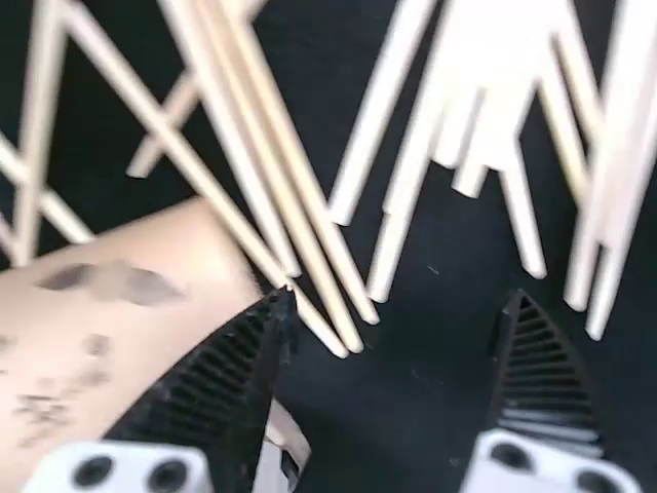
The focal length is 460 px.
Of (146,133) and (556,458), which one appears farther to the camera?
(146,133)

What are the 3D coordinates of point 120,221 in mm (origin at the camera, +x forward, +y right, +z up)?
(167, -78, 9)

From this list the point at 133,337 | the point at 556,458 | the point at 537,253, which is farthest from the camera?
the point at 537,253

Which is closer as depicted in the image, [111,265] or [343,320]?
[111,265]

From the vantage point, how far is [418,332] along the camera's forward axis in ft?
0.61

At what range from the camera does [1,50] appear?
145 mm

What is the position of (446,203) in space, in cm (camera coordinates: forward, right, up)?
(16.4, 3.9, 1.5)

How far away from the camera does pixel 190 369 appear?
97 millimetres

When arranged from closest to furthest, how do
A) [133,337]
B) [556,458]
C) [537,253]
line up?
1. [556,458]
2. [133,337]
3. [537,253]

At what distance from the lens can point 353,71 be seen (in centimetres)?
14.7

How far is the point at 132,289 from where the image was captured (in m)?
0.13

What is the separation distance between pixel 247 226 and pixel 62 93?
0.238 feet

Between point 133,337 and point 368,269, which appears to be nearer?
point 133,337

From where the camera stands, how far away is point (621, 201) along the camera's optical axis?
0.538ft

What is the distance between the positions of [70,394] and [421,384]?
0.13 m

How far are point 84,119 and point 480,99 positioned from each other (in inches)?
5.09

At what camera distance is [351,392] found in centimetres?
19.7

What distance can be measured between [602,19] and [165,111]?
0.14m

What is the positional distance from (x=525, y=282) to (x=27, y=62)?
0.19 m

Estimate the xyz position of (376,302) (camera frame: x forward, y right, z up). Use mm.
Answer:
(180, 15, -22)

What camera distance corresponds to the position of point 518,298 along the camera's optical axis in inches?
4.72

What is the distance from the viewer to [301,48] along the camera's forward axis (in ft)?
0.47

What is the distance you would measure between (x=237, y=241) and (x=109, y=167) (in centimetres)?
5.0
